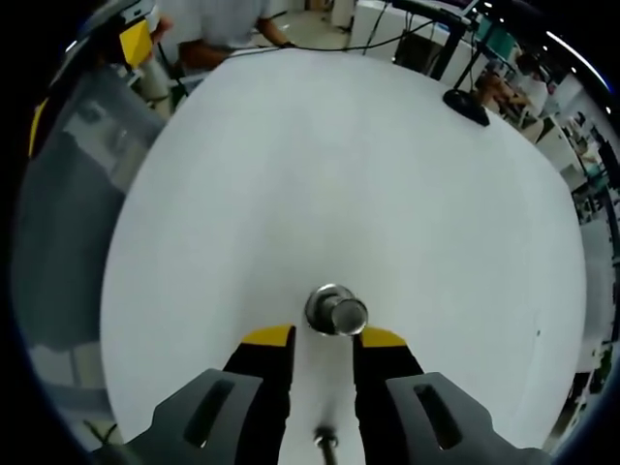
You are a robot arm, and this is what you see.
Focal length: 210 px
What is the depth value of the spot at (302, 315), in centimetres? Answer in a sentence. Seen from the camera, the spot at (302, 315) lies at a depth of 14.1 centimetres.
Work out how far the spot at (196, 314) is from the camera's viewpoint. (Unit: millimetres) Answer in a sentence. Along the camera's viewing axis, the spot at (196, 314) is 134 millimetres out.
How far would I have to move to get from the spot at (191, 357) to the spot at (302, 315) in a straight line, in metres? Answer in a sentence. The estimated distance from the spot at (302, 315) to the spot at (191, 357) is 0.102 metres.
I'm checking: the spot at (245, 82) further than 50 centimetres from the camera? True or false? false
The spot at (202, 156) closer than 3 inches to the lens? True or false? false
